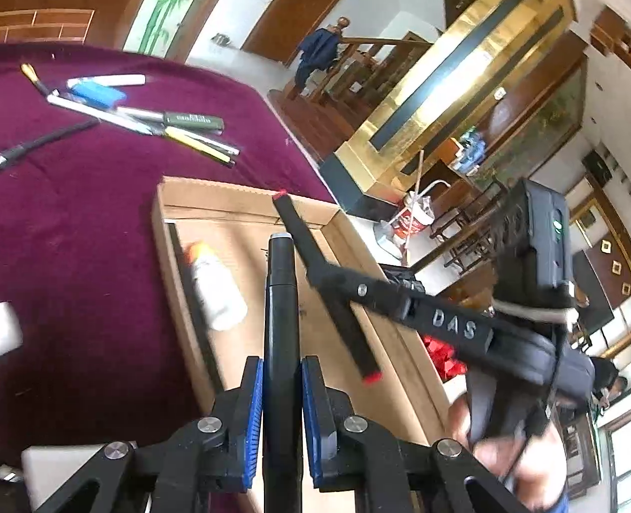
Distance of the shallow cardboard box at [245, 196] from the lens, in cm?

In camera coordinates, the shallow cardboard box at [245, 196] has a depth of 25.9 centimeters.

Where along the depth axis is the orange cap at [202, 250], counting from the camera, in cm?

Along the camera's viewing axis, the orange cap at [202, 250] is 20.5 centimeters out.

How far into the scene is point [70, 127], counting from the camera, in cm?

Point [70, 127] sits 21.6 centimeters from the camera.

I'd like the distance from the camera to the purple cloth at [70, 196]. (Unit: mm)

The camera is separated from the purple cloth at [70, 196] by 184 millimeters.

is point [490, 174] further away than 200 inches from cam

no

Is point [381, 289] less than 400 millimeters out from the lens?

yes

